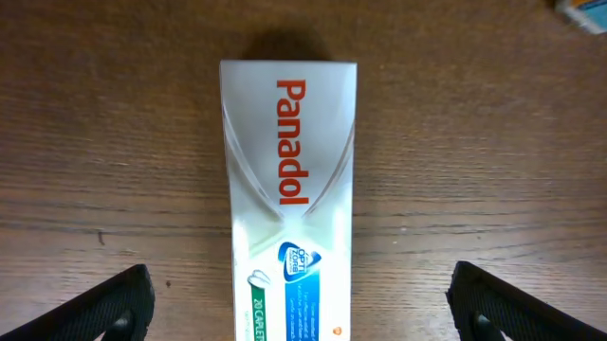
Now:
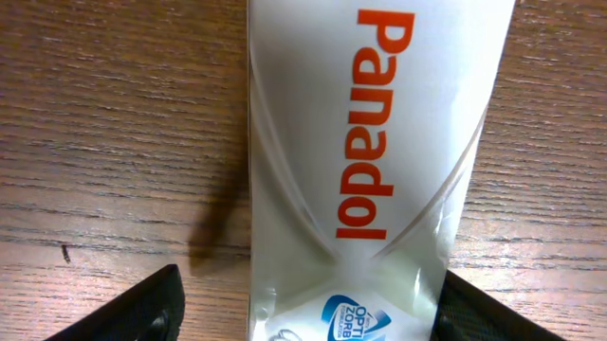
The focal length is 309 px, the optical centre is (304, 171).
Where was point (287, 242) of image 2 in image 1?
[250, 208]
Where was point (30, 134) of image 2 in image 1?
[84, 156]
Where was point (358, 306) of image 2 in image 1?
[299, 249]
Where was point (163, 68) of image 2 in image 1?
[171, 112]
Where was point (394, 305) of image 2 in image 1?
[321, 246]
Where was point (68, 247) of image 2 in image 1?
[103, 234]
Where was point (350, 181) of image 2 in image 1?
[283, 169]
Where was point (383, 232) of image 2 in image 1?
[307, 199]
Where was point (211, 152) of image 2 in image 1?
[201, 163]
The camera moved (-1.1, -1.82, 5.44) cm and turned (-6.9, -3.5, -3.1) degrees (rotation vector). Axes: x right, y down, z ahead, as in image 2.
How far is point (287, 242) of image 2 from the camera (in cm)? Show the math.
Match in image 1: (250, 208)
Lens distortion: small
Without the rotation = (250, 208) rotated by (6.9, 3.5, 3.1) degrees = (269, 168)
Shift in y = 168 - 242 = -74 px
Pixels from centre = 168 - 171 = -3 px
Depth = (focal length · move down - pixels from centre · move ahead) / shift = (309 · (-1.82) - (-3) · 5.44) / (-74) = (-562.38 - (-16.32)) / (-74) = -546.06 / (-74) = 7.4 cm
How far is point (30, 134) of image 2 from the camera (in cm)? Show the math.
Match in image 1: (84, 156)
Lens distortion: small
Without the rotation = (84, 156) rotated by (6.9, 3.5, 3.1) degrees = (110, 109)
Shift in x = 110 - 30 = 80 px
Pixels from centre = 110 - 304 = -194 px
Depth = (focal length · move right - pixels from centre · move ahead) / shift = (309 · (-1.1) - (-194) · 5.44) / 80 = (-339.9 - (-1055.36)) / 80 = 715.46 / 80 = 8.9 cm
